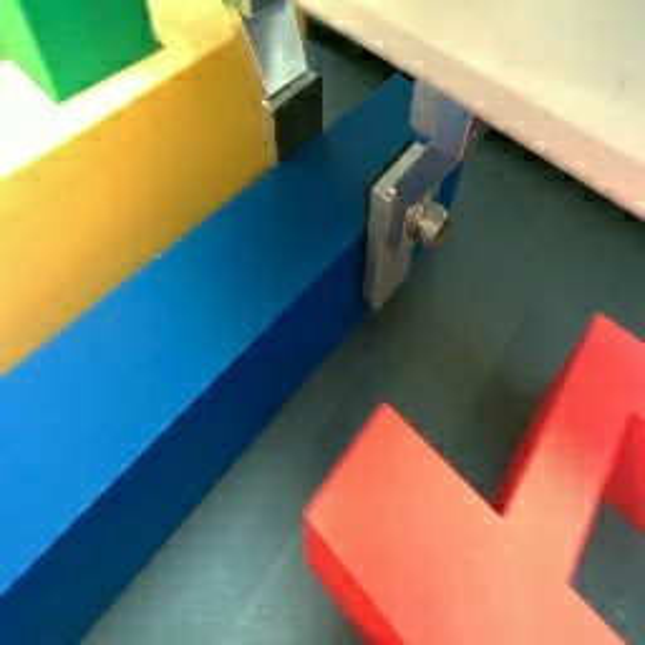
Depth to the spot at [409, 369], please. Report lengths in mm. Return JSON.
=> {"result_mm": 141}
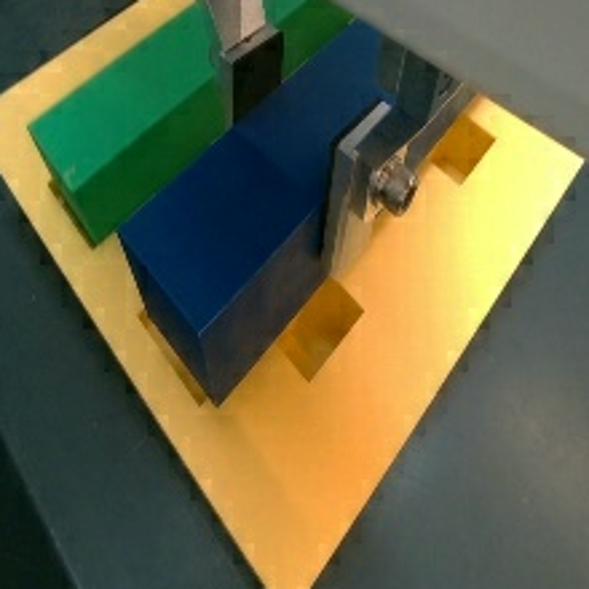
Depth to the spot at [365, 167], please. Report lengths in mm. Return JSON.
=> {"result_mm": 104}
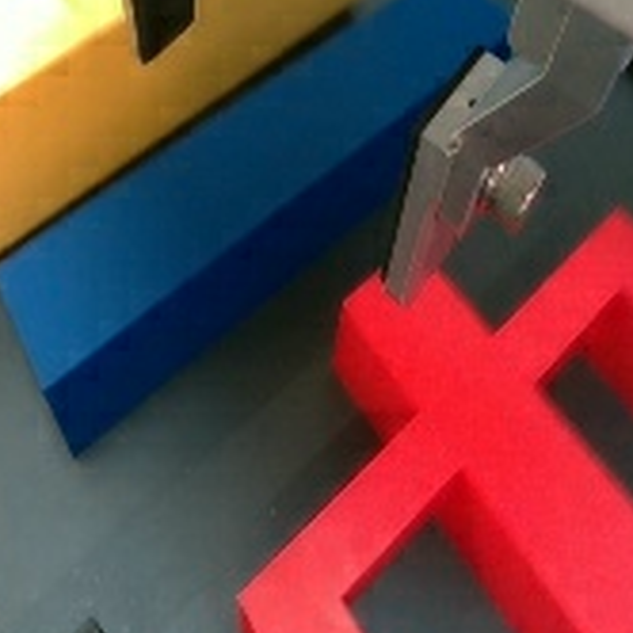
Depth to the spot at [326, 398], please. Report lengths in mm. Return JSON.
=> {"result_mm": 203}
